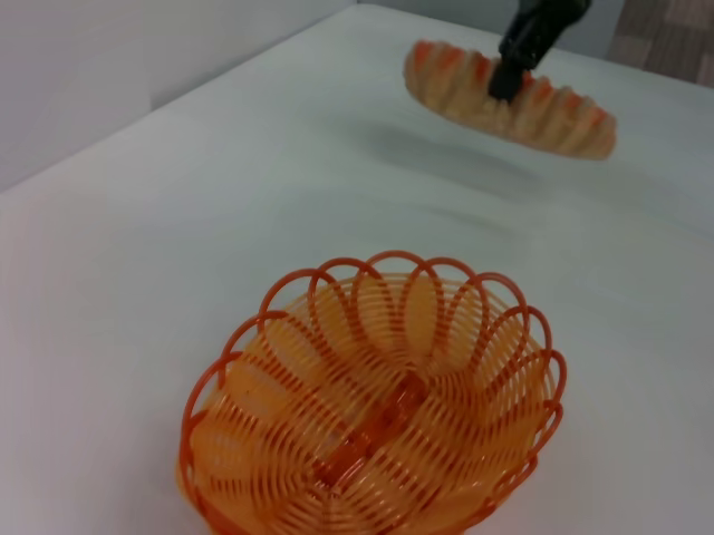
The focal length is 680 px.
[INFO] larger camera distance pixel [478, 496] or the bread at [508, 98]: The bread at [508, 98].
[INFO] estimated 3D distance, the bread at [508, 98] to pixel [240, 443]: 27 cm.
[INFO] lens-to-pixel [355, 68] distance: 65 cm.
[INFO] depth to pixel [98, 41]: 46 cm.
